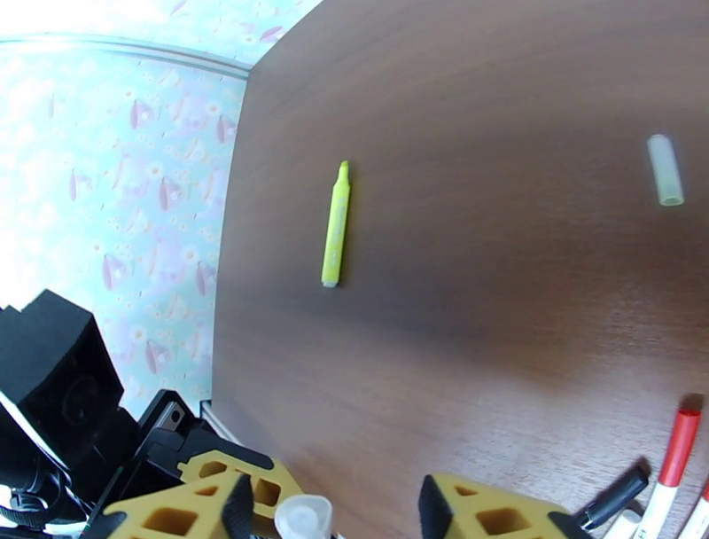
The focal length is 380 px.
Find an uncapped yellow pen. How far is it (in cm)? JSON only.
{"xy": [335, 226], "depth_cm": 35.2}
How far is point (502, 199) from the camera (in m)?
0.223
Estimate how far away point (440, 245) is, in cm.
26.4
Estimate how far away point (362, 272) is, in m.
0.335
